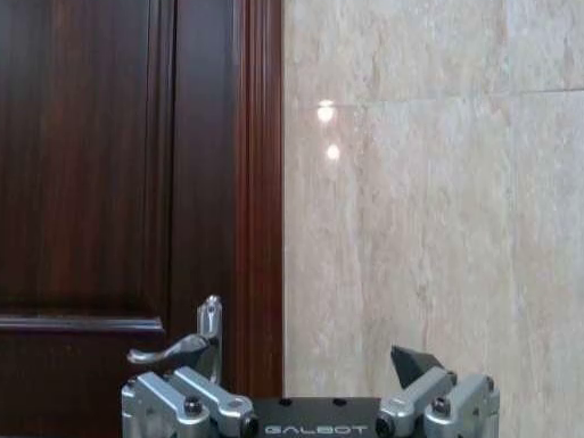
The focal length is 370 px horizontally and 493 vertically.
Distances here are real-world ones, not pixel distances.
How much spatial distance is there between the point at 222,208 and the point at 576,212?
1.391 feet

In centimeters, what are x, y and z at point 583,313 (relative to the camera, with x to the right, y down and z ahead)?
(29.6, 7.2, 37.8)

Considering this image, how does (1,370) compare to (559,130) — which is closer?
(559,130)

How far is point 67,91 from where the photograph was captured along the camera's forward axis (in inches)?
23.29

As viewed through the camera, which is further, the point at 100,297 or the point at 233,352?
the point at 100,297

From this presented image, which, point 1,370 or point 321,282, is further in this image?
point 1,370

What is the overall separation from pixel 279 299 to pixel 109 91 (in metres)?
0.39

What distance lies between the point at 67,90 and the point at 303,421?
62.6 centimetres

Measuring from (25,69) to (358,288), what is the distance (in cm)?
60.3

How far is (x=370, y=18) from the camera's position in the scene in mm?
436

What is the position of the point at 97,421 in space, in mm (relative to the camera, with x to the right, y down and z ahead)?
(-291, 227, 535)

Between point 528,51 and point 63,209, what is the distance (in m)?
0.65

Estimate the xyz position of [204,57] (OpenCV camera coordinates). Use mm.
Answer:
(-133, -183, 561)

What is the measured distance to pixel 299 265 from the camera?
1.381 feet

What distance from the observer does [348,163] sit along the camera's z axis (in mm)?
424

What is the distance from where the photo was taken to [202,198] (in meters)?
0.54

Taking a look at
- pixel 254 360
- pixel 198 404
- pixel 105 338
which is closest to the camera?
pixel 198 404

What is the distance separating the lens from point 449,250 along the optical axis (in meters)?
0.40

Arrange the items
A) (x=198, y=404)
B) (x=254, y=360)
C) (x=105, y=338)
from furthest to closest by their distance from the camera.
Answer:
1. (x=105, y=338)
2. (x=254, y=360)
3. (x=198, y=404)

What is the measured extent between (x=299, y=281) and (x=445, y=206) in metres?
0.17

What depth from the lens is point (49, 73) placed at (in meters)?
0.60

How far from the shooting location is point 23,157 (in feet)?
1.94

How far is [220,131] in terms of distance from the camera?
0.55 meters
